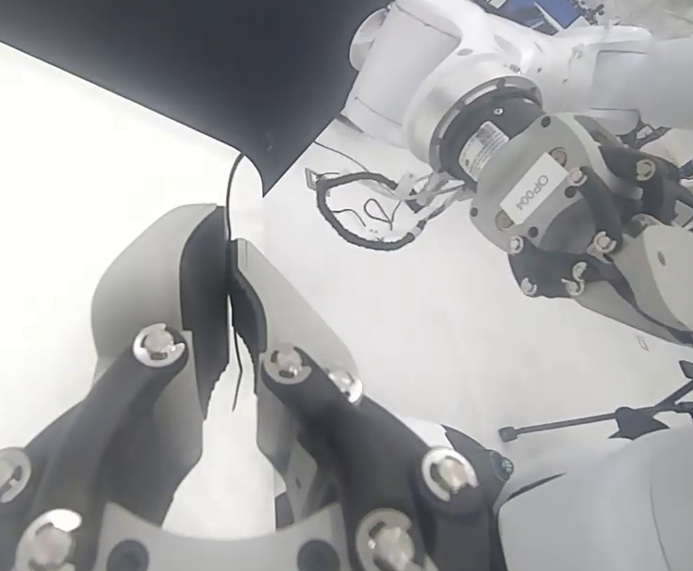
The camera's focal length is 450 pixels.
The camera is separated from the spot at pixel (297,73) by 810 mm.
The spot at pixel (552,479) is at a depth of 579 mm.
The nearer to the camera, of the spot at pixel (369,107) and the spot at pixel (298,359), is the spot at pixel (298,359).
Relative to the camera, the spot at pixel (386,115) sits at a depth of 348 mm.
Relative to the camera, the spot at pixel (557,195) sits at a depth of 245 mm.
The z-distance from the camera to the spot at pixel (602,399) is 2802 mm.
